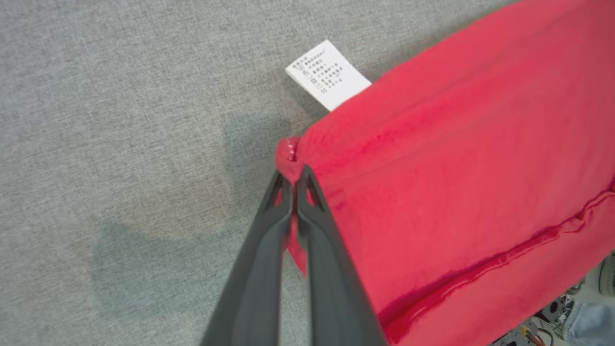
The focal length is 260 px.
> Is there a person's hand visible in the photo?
No, there is not.
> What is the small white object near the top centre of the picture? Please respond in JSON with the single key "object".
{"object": "label"}
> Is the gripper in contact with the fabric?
Yes, it is.
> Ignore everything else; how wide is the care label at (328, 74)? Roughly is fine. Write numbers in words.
Thirty-one millimetres
